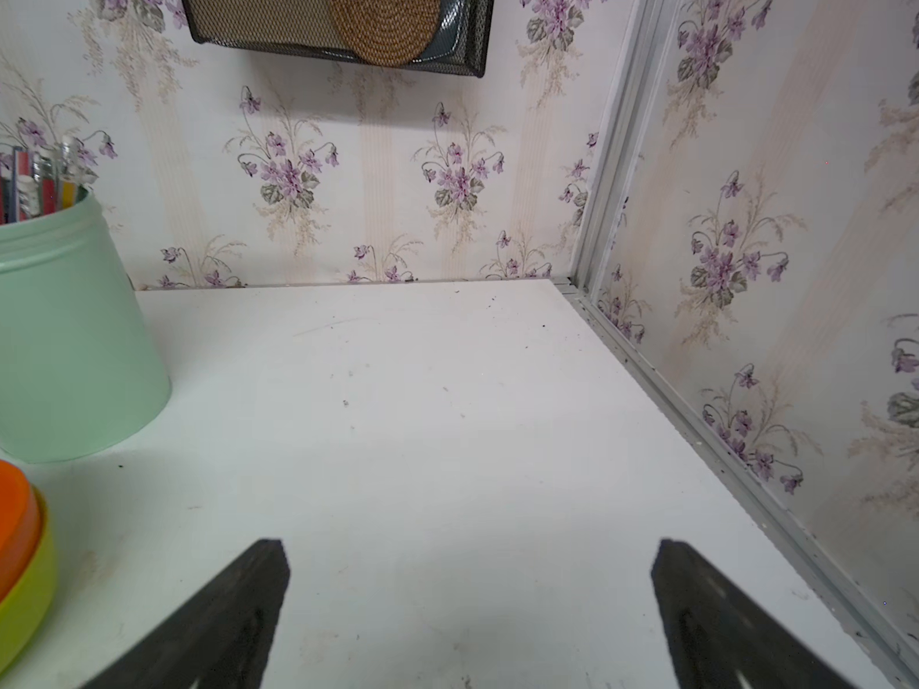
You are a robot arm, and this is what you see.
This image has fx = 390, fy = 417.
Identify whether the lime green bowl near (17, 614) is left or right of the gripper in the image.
The answer is left.
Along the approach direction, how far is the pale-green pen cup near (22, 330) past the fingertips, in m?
About 0.142 metres along the axis.
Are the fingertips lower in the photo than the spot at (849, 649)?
No.
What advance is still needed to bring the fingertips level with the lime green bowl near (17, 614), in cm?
3.4 centimetres forward.
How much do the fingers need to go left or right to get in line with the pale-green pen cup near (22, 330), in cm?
I'd say 26.0 centimetres to the left.
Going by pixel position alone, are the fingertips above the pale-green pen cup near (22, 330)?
No.
